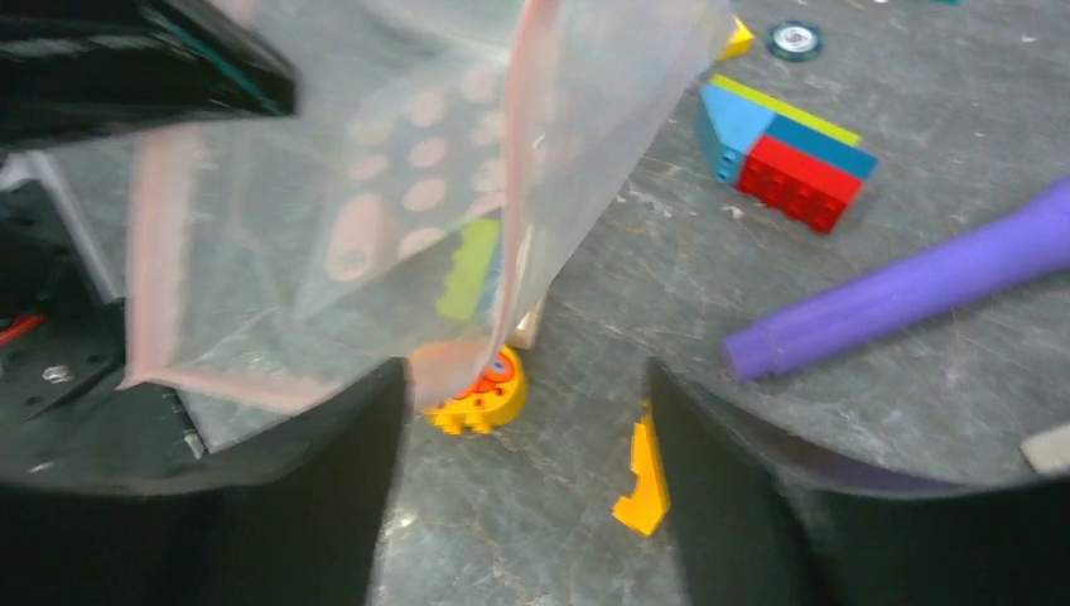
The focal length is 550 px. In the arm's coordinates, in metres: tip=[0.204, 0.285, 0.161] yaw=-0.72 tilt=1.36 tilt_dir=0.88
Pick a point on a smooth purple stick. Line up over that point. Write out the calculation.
Smooth purple stick: at (1012, 251)
Going straight down, the gripper lands at: (563, 467)
Gap right in the image ≈ 0.230 m
Gap up in the image ≈ 0.094 m
Image right, in the arm's axes = (cos(yaw), sin(yaw)) = (cos(-0.72), sin(-0.72)) = (0.752, -0.659)
Image up, in the arm's axes = (-sin(yaw), cos(yaw)) = (0.659, 0.752)
Move = gap right × image right + gap up × image up = 0.230 × (0.752, -0.659) + 0.094 × (0.659, 0.752) = (0.235, -0.081) m
Goal = tip + move = (0.204, 0.285) + (0.235, -0.081) = (0.439, 0.204) m
Length of the move = √(0.235² + (-0.081)²) = 0.249 m
Lined up to begin with (within 0.02 m)? 0.249 ≥ 0.02, so no
